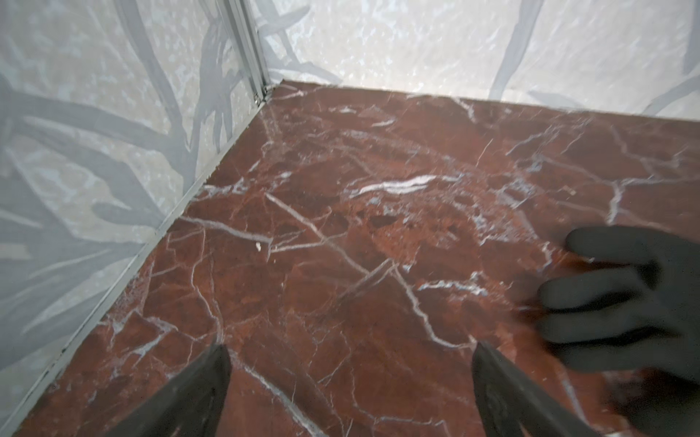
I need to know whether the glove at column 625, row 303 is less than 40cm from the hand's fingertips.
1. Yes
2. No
1
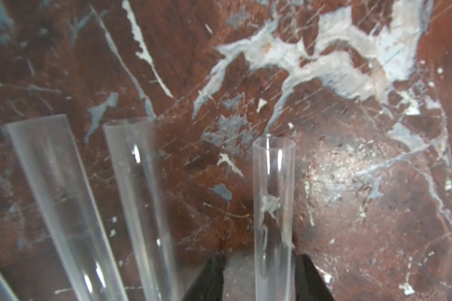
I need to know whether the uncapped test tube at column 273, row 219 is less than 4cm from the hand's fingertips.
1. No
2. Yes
2
